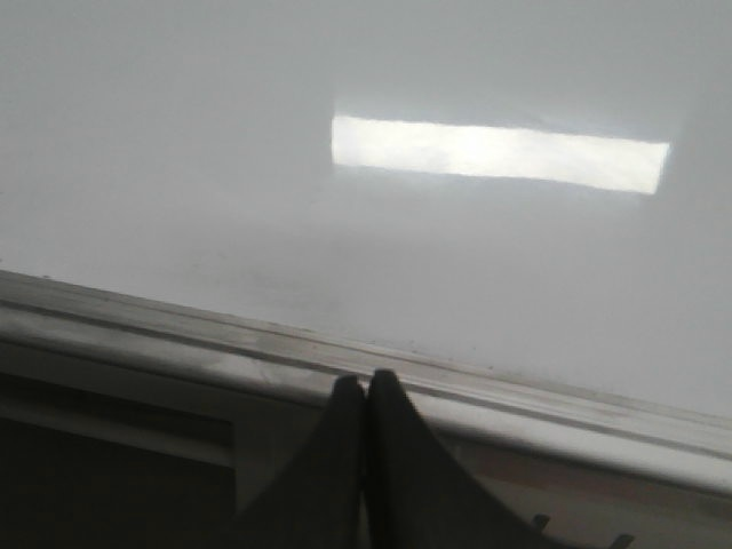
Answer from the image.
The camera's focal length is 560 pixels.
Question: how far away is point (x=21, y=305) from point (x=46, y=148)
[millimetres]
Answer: 64 millimeters

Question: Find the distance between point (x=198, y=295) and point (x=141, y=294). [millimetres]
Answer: 19 millimeters

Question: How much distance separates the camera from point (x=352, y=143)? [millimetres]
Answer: 205 millimeters

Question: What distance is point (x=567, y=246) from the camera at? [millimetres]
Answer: 196 millimeters

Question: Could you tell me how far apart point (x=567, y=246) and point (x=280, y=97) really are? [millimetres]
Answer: 117 millimeters

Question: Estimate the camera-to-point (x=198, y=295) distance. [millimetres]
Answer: 190 millimeters

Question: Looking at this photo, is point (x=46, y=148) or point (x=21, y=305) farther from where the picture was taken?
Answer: point (x=46, y=148)

